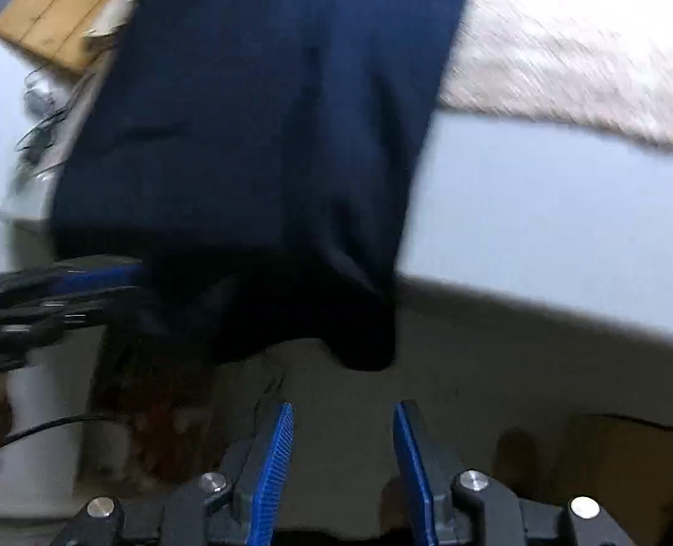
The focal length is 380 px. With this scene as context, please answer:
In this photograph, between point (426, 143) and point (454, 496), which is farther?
point (426, 143)

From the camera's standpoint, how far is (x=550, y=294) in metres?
0.112

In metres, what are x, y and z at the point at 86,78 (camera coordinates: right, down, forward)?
(-0.467, -0.380, 0.535)

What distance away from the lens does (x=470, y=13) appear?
0.166 metres

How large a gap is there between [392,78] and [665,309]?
151mm

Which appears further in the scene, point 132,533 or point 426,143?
point 426,143

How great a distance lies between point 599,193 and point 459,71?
0.087 meters

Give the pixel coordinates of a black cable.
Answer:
[66, 420]

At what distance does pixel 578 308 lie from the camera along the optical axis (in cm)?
10.6

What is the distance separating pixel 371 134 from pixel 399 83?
0.032 meters

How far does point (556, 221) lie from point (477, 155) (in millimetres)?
42

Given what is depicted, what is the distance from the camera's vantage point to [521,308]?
11.7 cm

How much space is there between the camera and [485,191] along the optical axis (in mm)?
135

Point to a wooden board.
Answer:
(81, 4)

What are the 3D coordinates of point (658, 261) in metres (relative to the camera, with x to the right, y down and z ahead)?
(0.108, -0.007, 0.094)

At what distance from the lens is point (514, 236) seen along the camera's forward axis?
124 mm

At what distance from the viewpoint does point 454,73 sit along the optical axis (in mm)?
157

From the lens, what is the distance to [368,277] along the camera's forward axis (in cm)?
14.9
